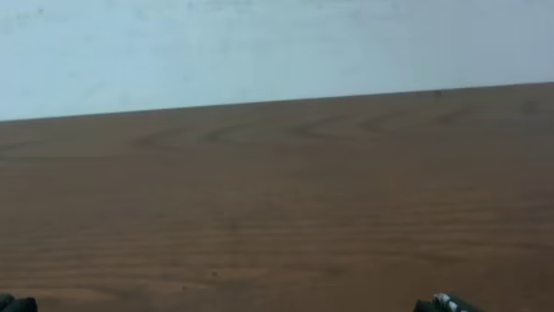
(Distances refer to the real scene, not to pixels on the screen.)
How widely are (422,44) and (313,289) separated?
17.78 inches

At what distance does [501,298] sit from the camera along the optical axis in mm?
319

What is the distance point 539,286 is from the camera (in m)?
0.332

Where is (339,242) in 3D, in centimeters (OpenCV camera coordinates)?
(5.2, 7.4, 36.3)

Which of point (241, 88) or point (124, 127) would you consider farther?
point (241, 88)

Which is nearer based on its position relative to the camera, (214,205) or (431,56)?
(214,205)

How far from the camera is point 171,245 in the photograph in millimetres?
350

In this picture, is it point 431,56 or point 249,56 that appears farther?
point 431,56

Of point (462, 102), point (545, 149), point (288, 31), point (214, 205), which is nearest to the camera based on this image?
point (214, 205)

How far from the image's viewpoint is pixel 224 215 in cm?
38.9

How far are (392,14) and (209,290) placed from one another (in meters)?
0.470

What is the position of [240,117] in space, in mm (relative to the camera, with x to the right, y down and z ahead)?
(-52, -53, 577)

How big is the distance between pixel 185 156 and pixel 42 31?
0.255 metres

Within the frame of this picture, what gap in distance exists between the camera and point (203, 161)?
18.63 inches

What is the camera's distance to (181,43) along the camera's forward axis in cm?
55.9

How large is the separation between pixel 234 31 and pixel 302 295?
38.1 centimetres

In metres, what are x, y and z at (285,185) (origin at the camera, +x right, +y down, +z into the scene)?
(0.007, 0.031, 0.435)

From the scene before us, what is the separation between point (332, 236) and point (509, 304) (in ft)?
0.443

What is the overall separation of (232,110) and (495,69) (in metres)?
0.409

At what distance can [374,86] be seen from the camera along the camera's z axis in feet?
2.138

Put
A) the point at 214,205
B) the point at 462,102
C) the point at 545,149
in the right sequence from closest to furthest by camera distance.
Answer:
the point at 214,205
the point at 545,149
the point at 462,102

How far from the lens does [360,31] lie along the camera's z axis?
0.609 meters

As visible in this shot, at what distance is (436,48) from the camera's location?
0.647 meters
